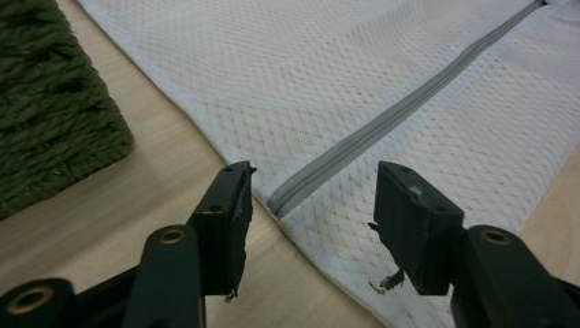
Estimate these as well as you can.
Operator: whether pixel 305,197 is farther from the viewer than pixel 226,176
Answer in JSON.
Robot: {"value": true}
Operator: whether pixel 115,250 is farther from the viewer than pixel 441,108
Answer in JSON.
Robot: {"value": false}
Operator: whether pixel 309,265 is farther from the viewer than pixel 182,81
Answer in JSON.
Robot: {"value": false}
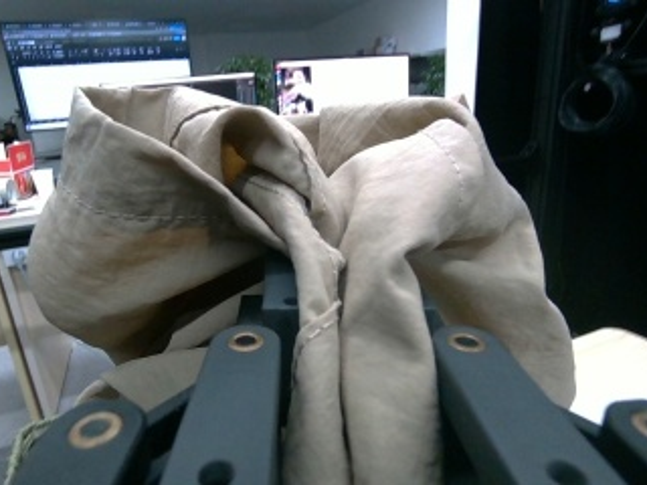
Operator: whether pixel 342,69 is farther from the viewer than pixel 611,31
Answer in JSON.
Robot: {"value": true}
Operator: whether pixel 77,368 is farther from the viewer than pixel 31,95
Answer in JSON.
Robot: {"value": false}
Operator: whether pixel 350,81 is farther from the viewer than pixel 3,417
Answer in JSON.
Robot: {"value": true}
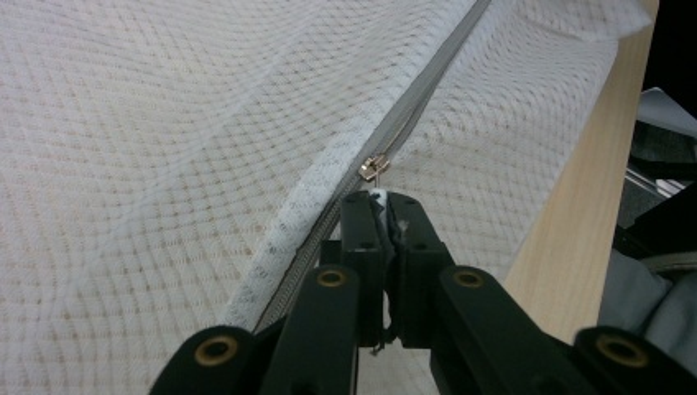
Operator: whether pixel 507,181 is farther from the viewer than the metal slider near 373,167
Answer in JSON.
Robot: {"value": true}
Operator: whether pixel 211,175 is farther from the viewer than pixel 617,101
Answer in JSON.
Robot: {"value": false}
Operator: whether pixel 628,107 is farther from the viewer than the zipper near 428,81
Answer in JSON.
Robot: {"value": true}
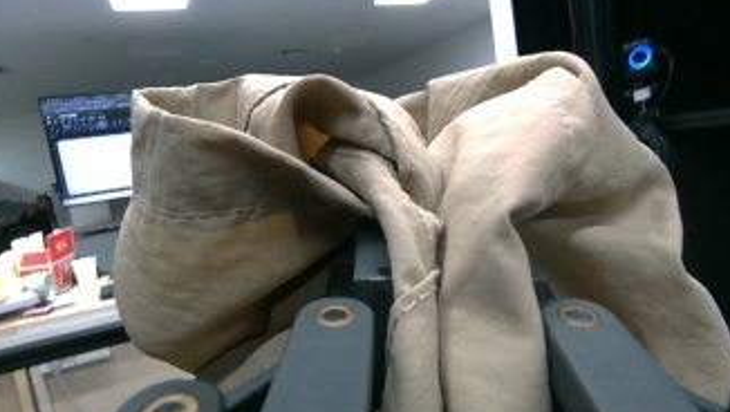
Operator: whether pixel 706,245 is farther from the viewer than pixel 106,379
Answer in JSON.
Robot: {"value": false}
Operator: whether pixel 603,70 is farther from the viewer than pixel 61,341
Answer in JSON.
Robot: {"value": true}
